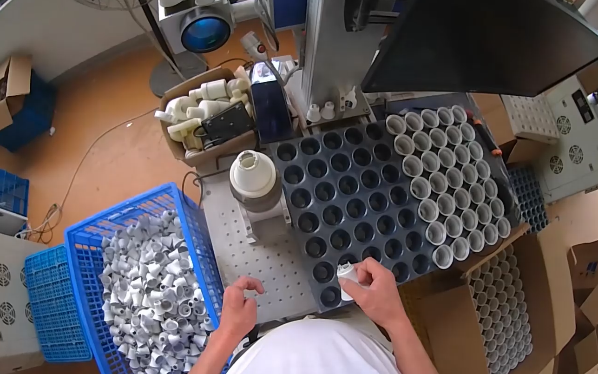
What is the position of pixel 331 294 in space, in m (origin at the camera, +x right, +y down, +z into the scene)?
(0.068, 0.219, 0.552)

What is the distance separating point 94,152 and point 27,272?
90.6cm

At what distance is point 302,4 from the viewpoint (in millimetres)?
426

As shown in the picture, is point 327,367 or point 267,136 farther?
point 267,136

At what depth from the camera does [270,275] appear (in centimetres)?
60.7

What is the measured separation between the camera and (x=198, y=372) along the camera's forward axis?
0.365 m

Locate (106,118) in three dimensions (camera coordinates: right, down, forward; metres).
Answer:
(-1.289, -0.495, 1.573)

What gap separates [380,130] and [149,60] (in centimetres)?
171.8

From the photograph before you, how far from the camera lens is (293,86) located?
2.227 ft

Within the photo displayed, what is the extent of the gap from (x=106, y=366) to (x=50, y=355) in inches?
18.39

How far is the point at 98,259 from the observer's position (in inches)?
47.59

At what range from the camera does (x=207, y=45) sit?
42.9 cm

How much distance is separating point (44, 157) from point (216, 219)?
2000 millimetres

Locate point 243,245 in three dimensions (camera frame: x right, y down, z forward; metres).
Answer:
(-0.125, 0.130, 0.621)

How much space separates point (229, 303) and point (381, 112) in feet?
1.922

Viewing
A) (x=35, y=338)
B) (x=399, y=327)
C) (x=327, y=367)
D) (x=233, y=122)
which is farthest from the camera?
(x=35, y=338)

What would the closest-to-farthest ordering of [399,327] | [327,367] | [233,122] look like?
[327,367] < [399,327] < [233,122]

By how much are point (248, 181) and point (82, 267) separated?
125.6 cm

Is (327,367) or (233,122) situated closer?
(327,367)

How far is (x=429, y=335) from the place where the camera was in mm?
752

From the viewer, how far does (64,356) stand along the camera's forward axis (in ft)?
2.854

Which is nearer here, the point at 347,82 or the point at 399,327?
the point at 399,327

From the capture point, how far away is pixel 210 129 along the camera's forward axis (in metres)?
0.589
